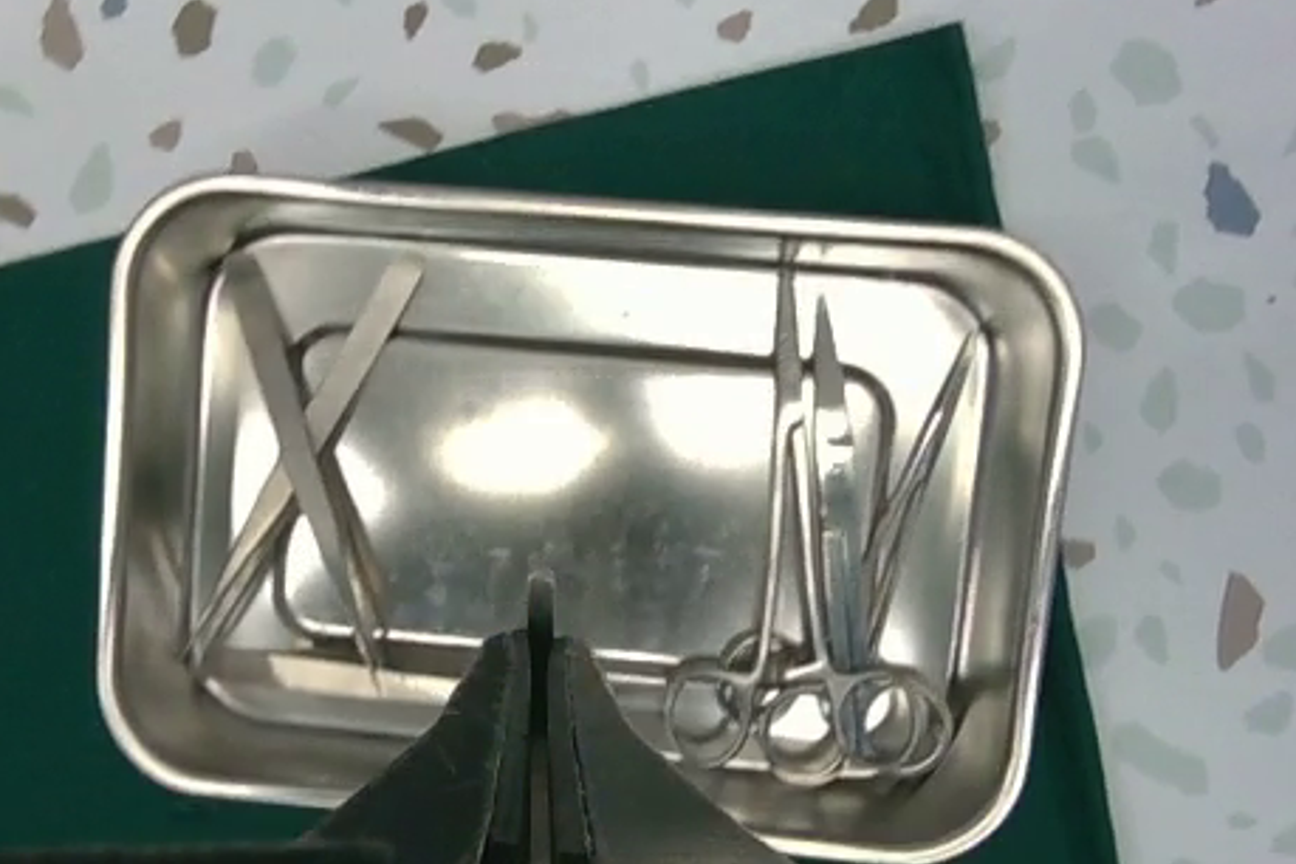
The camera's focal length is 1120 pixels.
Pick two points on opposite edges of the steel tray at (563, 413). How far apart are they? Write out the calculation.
Actual span ≈ 24.1 cm
Edge pixels: (106, 482), (1055, 556)
Span in the image = √((1055 − 106)² + (556 − 482)²) = 952 px
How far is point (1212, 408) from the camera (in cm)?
30.9
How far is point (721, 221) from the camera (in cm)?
28.2
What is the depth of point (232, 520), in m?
0.328
